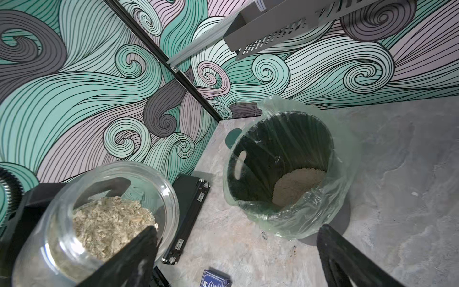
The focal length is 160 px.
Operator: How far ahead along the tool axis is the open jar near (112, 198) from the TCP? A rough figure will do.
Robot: Approximately 5cm
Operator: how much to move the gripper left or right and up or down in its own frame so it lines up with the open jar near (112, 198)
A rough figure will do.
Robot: 12cm to the left, then 3cm down
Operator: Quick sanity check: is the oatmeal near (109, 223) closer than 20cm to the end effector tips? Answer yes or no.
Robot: Yes
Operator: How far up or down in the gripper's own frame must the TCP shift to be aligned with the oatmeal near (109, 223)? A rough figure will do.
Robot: 4cm down
